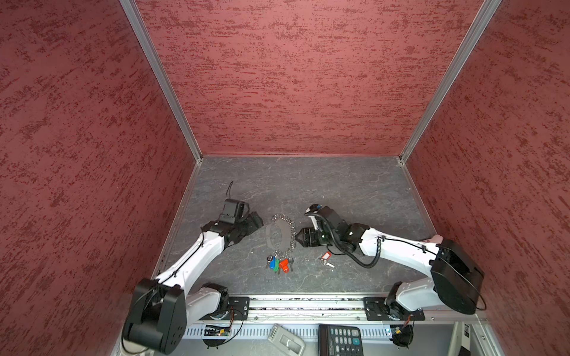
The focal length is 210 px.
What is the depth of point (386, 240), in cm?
54.5
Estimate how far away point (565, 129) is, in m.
0.53
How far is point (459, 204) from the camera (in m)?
0.86
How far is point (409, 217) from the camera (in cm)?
99.8
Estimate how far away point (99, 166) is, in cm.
62.6
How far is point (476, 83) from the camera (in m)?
0.80
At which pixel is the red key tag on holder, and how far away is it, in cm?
(283, 264), 85.4 cm
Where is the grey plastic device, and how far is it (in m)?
(290, 342), 0.681 m
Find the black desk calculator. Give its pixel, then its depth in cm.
(333, 340), 67.6 cm
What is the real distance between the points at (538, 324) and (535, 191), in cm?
36.0
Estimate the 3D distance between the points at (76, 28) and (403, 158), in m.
1.43
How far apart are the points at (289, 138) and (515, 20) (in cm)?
91.5
